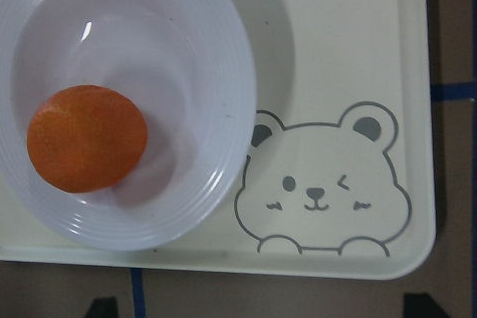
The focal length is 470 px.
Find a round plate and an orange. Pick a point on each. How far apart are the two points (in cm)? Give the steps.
Round plate: at (107, 6), depth ≈ 34.1 cm
Orange: at (87, 131), depth ≈ 29.1 cm
Difference in the image plane ≈ 9.2 cm
Depth difference = 34.1 − 29.1 = 5.0 cm
Straight-line distance = √(difference in the image plane² + depth difference²) = √(9.2² + 5.0²) = 10.5 cm
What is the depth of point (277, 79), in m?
0.310
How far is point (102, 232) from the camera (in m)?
0.345
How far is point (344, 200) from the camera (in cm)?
30.2
